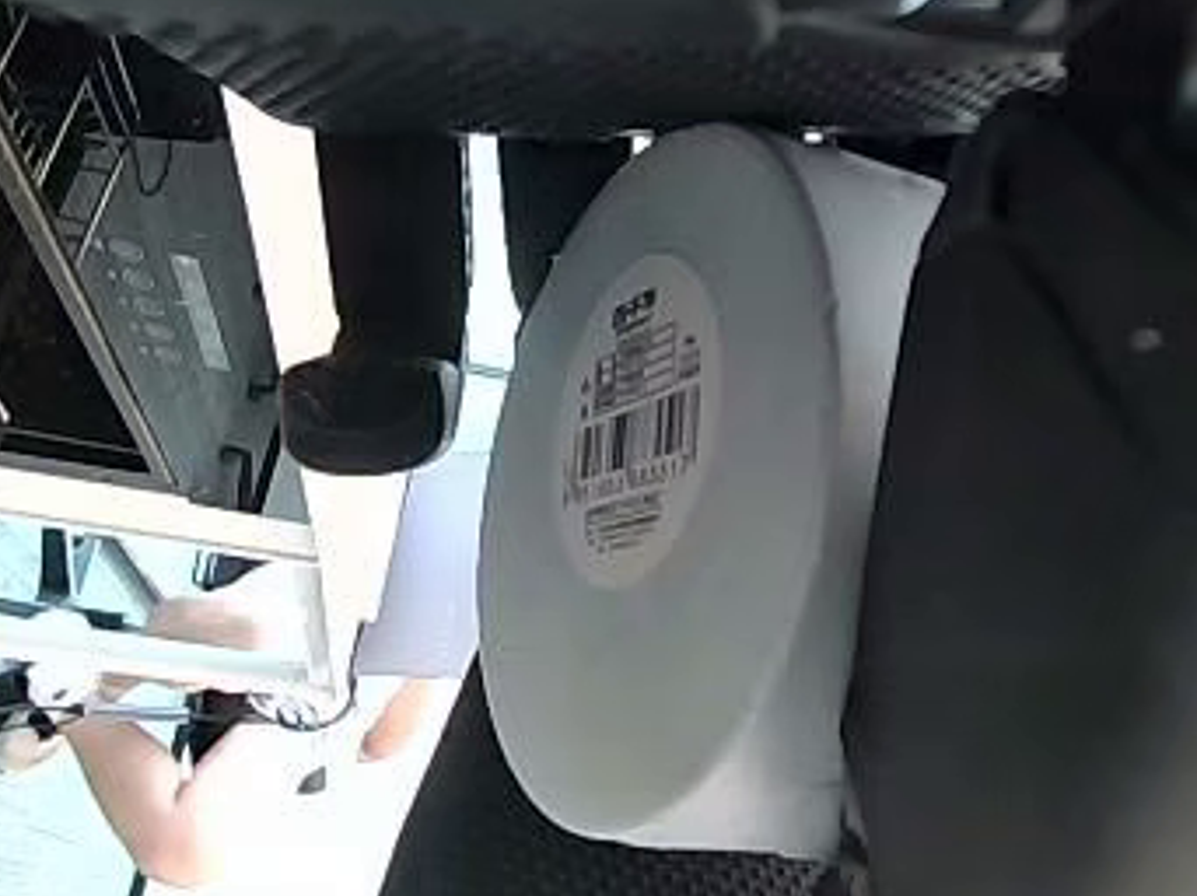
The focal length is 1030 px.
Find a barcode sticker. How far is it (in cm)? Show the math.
Position in the image: (642, 372)
Endpoints: (615, 587), (662, 258)
Size in pixels = sqrt((662 - 615)^2 + (587 - 258)^2) = 332 px
Actual size ≈ 2.9 cm
Distance = focal length * actual size / size in pixels = 1030 * 2.9 / 332 = 9.0 cm
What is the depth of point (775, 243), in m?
0.077
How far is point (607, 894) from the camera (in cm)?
13.6
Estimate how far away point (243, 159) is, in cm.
37.6
